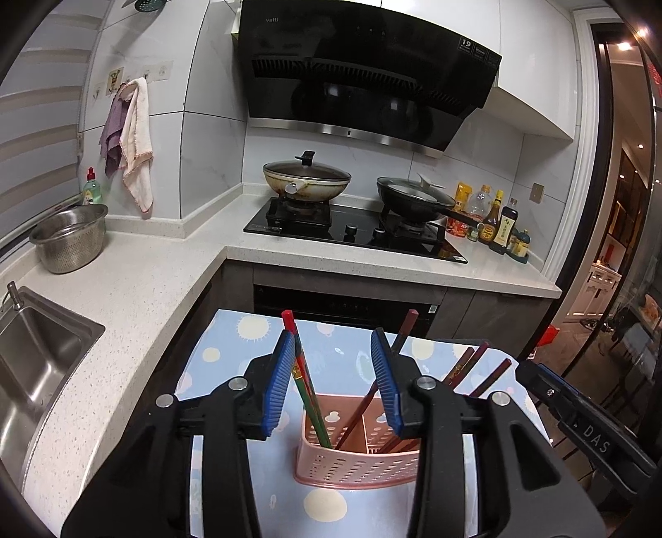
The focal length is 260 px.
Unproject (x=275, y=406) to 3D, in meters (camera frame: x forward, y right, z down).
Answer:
(0.080, -0.020, 0.049)

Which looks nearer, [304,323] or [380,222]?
[304,323]

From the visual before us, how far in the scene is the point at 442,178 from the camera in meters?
1.13

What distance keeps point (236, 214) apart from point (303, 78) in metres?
0.58

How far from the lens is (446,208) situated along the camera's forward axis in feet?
2.56

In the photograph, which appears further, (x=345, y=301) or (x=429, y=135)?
(x=429, y=135)

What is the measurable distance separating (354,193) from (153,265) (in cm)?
92.6

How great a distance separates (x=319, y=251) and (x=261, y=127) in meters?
0.73

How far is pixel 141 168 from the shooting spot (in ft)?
1.67

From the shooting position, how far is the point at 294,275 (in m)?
0.70

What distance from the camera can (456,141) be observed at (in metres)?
1.04

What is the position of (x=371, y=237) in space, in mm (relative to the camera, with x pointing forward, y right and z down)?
(845, 133, -104)

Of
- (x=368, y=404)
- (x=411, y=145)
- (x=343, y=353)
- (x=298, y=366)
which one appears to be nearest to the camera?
(x=298, y=366)

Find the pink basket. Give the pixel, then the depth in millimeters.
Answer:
[355,465], 190 millimeters

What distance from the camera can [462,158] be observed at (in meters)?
1.08

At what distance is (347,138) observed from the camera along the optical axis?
1045 mm

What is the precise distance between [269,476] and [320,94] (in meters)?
1.12

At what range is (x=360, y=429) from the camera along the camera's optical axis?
22.2 centimetres
